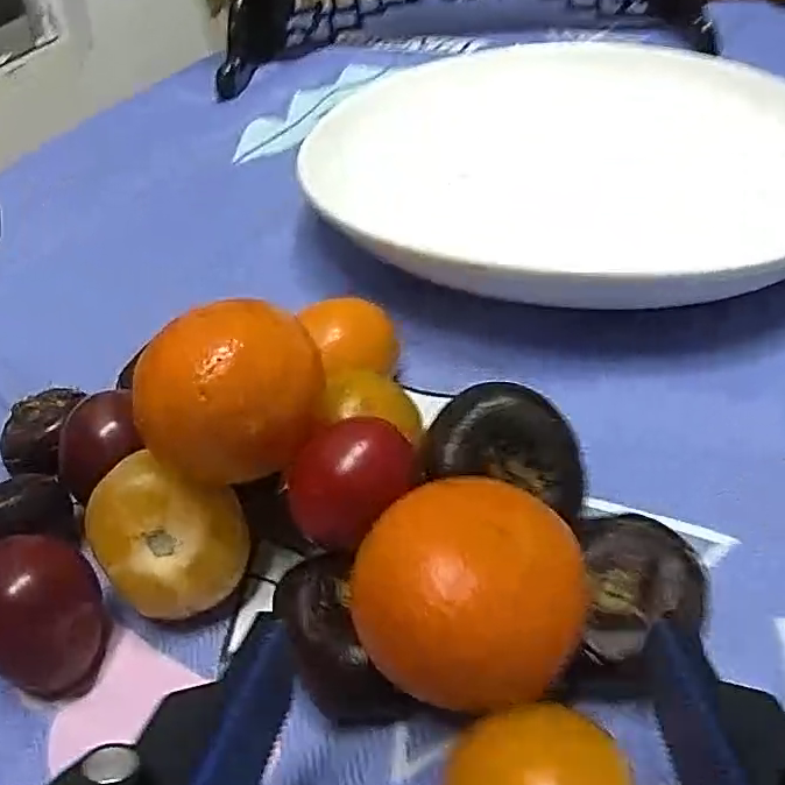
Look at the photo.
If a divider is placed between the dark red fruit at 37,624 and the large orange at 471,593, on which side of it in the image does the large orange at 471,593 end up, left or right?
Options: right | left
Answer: right
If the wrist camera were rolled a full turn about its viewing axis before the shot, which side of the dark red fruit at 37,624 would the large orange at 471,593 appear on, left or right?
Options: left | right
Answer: right
